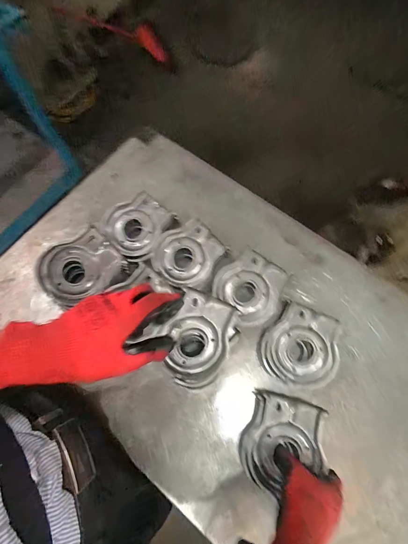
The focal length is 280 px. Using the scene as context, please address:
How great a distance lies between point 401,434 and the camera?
1.451 feet

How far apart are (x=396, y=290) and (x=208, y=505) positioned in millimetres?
469

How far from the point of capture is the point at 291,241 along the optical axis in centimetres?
54.0

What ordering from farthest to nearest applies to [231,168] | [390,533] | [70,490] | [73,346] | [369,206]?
[369,206]
[231,168]
[390,533]
[70,490]
[73,346]

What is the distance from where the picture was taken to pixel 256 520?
393mm

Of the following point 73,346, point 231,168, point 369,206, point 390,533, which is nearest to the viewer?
point 73,346

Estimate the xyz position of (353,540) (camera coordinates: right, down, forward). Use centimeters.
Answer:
(21.0, 37.8, 39.2)

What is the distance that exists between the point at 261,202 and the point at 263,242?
0.081 metres

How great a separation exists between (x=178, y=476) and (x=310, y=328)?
30.7cm

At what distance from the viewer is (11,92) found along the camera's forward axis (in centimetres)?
110.7

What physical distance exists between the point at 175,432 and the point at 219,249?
306mm

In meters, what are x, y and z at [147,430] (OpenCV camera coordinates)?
(-0.088, 0.247, 0.436)

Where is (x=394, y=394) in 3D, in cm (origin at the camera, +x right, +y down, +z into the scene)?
(31.8, 20.5, 46.5)

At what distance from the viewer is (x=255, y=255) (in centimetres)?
50.5

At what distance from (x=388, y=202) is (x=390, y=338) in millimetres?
857

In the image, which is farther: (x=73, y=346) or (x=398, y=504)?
(x=398, y=504)

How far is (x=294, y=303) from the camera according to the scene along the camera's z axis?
47.3cm

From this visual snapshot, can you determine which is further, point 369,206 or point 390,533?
point 369,206

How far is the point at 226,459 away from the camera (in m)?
0.425

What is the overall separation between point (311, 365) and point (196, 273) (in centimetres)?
24.2

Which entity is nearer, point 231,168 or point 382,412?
point 382,412

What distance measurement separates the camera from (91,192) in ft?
1.981

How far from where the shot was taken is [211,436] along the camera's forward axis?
432 mm
